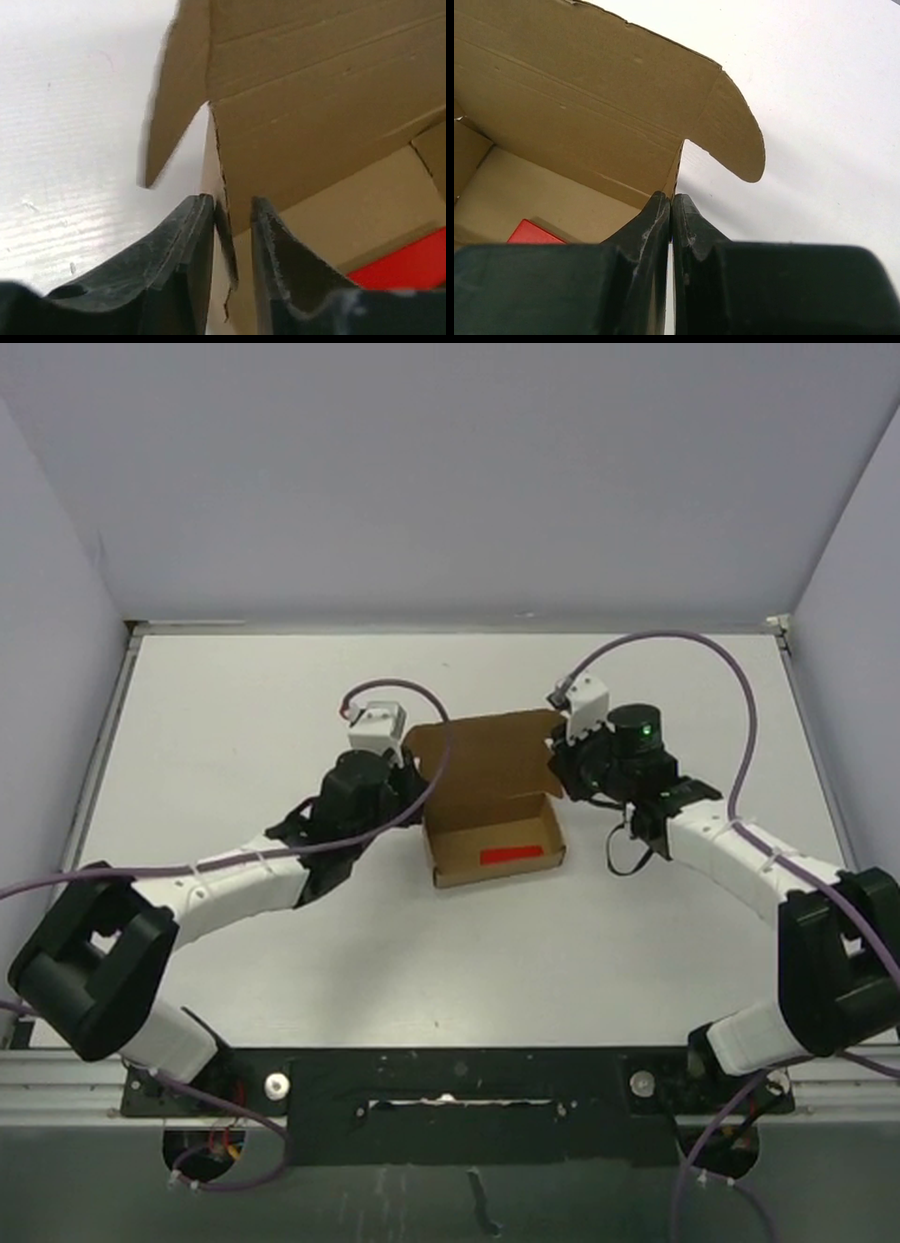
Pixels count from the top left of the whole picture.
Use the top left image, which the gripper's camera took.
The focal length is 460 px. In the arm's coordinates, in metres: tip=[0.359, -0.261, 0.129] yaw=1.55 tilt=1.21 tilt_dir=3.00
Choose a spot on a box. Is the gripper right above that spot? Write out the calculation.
Box: at (359, 65)
Where the gripper would land: (170, 235)
Error right in the image ≈ 0.045 m
Error up in the image ≈ 0.048 m
Image right, in the arm's axes = (cos(yaw), sin(yaw)) = (cos(1.55), sin(1.55)) = (0.021, 1.000)
Image up, in the arm's axes = (-sin(yaw), cos(yaw)) = (-1.000, 0.021)
Move = error right * image right + error up * image up = 0.045 * (0.021, 1.000) + 0.048 * (-1.000, 0.021) = (-0.047, 0.046) m
Target = tip + move = (0.359, -0.261) + (-0.047, 0.046) = (0.312, -0.215) m
Distance to move = sqrt((-0.047)^2 + 0.046^2) = 0.066 m
Lined up (within 0.02 m)? 0.066 >= 0.02, so no
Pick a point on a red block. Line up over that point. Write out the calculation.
Red block: at (412, 261)
Where the gripper would land: (170, 235)
Error right in the image ≈ 0.151 m
Error up in the image ≈ -0.012 m
Image right, in the arm's axes = (cos(yaw), sin(yaw)) = (cos(1.55), sin(1.55)) = (0.021, 1.000)
Image up, in the arm's axes = (-sin(yaw), cos(yaw)) = (-1.000, 0.021)
Move = error right * image right + error up * image up = 0.151 * (0.021, 1.000) + (-0.012) * (-1.000, 0.021) = (0.015, 0.151) m
Target = tip + move = (0.359, -0.261) + (0.015, 0.151) = (0.374, -0.110) m
Distance to move = sqrt(0.015^2 + 0.151^2) = 0.152 m
Lined up before moving (within 0.02 m)? 0.152 >= 0.02, so no
